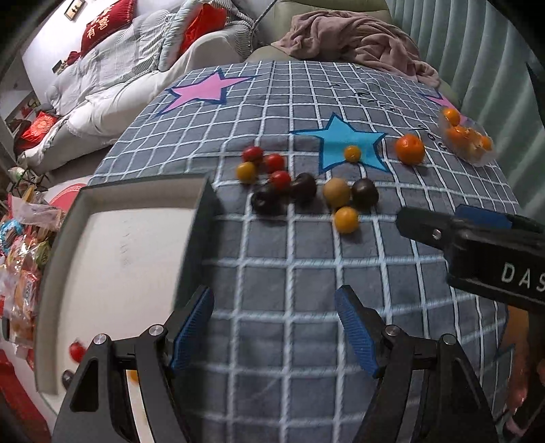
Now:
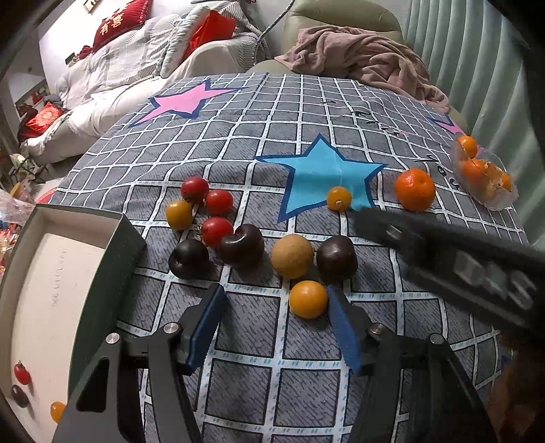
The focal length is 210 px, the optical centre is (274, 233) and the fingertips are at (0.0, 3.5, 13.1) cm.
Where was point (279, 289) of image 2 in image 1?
[330, 214]
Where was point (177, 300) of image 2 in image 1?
[258, 230]
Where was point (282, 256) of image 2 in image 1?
[332, 191]
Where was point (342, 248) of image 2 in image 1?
[367, 185]
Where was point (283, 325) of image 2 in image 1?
[337, 237]
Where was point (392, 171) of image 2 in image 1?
[391, 137]
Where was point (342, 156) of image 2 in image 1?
[353, 128]
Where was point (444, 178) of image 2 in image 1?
[433, 142]
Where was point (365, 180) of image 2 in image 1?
[373, 144]
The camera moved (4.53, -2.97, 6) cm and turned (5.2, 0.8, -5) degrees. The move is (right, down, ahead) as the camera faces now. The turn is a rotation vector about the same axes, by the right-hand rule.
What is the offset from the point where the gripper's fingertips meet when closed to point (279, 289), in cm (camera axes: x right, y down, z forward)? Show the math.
In image 1: (330, 214)
Lens distortion: small
Without the rotation = (330, 214) rotated by (-5.2, -0.8, 5) degrees = (327, 238)
Parallax in y = 238 − 289 = -51 px
Pixels from centre = 238 − 233 = 5 px
Depth = (focal length × move down − pixels from centre × move ahead) / parallax = (210 × (-2.97) − 5 × 6) / (-51) = (-623.7 − 30) / (-51) = -653.7 / (-51) = 12.8 cm
Right of the camera = (x − centre x) × depth / focal length = (279 − 274) × 12.8 / 210 = 0.3 cm
Down from the camera = (y − centre y) × depth / focal length = (289 − 233) × 12.8 / 210 = 3.4 cm
Offset = (right, down, depth) − fingertips = (0.3, 3.4, 12.8) − (0.0, 3.5, 13.1) = (0.3, -0.1, -0.3) cm
Between the fingers? yes
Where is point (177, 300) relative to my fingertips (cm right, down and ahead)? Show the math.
In image 1: (258, 230)
Lens distortion: too large to triangulate
Estimated depth ≈ 12.0 cm
Right of the camera ≈ -6.2 cm
Down from the camera ≈ 4.3 cm
Offset = (right, down, depth) − fingertips = (-6.2, 4.3, 12.0) − (0.0, 3.5, 13.1) = (-6.2, 0.8, -1.1) cm
Between the fingers? no
